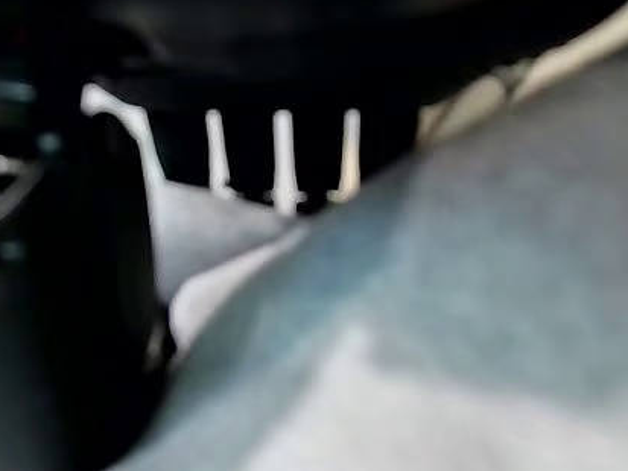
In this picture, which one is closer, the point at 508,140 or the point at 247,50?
the point at 247,50

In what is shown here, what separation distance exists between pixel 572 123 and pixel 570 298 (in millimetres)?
38

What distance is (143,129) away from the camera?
9.8 cm

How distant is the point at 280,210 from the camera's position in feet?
0.358

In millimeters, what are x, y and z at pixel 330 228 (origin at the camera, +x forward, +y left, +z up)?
(105, -4, 2)

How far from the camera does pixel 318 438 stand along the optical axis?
9.1 cm

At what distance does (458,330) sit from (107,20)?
7.8 cm

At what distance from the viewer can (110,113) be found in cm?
6.3

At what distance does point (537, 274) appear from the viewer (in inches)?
3.55

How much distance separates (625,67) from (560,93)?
15mm

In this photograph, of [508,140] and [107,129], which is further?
[508,140]

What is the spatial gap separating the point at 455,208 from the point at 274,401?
0.055 m

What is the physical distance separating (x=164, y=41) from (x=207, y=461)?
0.079m

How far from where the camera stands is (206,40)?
0.199 feet

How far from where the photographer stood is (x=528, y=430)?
8.2 cm

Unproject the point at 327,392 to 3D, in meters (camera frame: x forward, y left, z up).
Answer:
(0.093, -0.003, -0.031)

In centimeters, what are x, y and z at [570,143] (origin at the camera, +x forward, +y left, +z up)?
(9.6, -5.4, 1.9)

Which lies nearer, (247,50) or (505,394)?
(247,50)

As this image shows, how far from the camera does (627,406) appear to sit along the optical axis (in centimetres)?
7.9

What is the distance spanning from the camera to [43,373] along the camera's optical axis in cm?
6.4
